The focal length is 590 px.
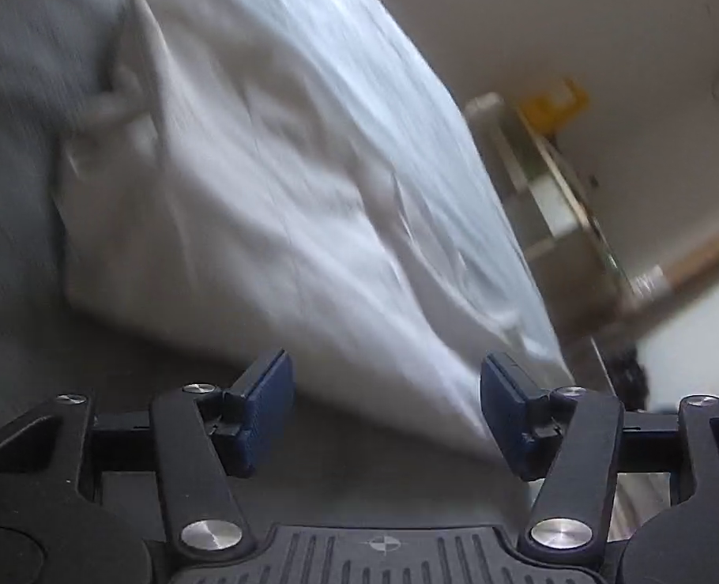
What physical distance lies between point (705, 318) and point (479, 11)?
1.44m

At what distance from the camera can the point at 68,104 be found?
0.24 meters

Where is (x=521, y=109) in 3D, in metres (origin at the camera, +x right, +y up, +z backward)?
(0.655, 0.734, -2.276)

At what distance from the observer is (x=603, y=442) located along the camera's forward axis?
83 mm

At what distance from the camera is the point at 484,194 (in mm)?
1216

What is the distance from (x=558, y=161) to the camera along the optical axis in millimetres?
2168

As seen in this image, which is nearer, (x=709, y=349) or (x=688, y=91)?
(x=709, y=349)

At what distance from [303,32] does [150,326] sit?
1.713 feet

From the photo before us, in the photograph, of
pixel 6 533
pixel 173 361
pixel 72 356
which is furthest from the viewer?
pixel 173 361

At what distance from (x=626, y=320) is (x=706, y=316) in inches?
12.24

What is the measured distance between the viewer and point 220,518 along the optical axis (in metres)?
0.07

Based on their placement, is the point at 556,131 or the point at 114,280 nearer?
the point at 114,280

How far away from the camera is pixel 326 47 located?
0.68 metres

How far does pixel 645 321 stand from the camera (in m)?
2.01

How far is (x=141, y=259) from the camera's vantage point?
0.21m

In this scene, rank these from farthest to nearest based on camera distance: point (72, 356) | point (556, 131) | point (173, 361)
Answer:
point (556, 131) → point (173, 361) → point (72, 356)

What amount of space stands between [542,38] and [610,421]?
2.43m

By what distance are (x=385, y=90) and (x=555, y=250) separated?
1.25m

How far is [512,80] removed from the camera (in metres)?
2.30

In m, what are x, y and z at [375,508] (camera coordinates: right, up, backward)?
(0.007, -0.113, -0.297)

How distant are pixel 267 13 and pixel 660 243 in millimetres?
2032

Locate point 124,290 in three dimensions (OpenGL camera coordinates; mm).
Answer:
(-85, -1, -204)

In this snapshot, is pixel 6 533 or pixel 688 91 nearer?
pixel 6 533
